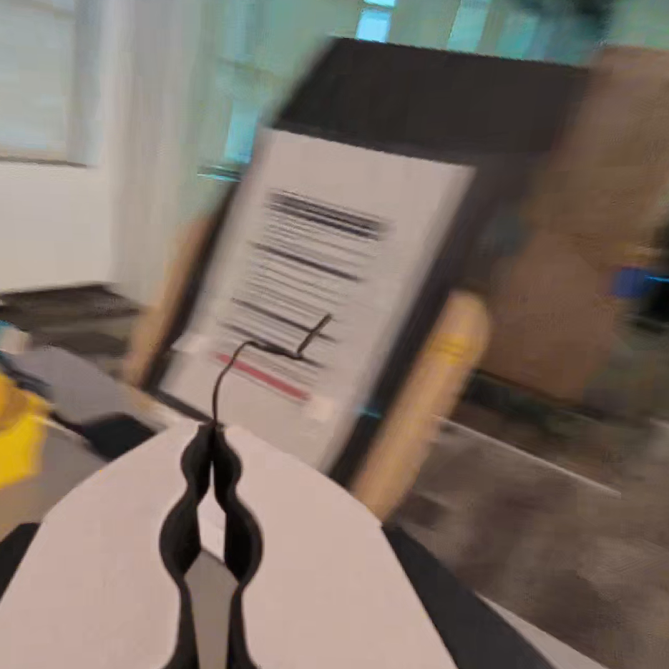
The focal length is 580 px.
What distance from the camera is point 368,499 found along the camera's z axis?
1.677 feet

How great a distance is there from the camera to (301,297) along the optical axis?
22.66 inches

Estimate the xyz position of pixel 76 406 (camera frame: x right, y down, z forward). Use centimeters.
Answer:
(-40.1, 11.0, 83.3)

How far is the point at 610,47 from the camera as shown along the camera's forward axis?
294.9 cm

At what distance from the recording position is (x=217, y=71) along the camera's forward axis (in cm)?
375.9

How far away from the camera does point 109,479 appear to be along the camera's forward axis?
0.319 ft

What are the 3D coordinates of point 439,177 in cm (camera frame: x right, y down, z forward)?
(7.7, -11.9, 54.1)

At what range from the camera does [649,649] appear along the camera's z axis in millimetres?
1764

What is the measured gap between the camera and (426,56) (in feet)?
2.103

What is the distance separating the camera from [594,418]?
11.671ft

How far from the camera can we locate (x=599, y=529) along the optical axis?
94.35 inches
